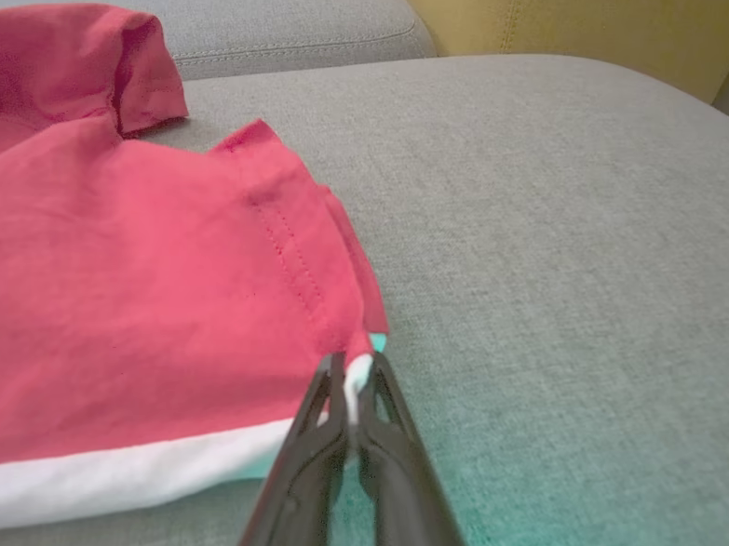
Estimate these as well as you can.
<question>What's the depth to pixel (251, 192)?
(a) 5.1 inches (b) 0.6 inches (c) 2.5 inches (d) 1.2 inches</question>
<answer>(a) 5.1 inches</answer>
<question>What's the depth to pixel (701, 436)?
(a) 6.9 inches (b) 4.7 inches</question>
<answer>(b) 4.7 inches</answer>
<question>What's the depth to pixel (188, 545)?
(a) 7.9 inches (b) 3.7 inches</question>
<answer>(b) 3.7 inches</answer>
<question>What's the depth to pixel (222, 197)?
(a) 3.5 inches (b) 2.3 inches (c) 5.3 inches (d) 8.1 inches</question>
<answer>(c) 5.3 inches</answer>
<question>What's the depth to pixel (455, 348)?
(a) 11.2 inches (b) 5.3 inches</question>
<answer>(b) 5.3 inches</answer>
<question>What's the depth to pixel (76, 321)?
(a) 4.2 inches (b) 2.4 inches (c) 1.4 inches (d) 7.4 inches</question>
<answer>(a) 4.2 inches</answer>
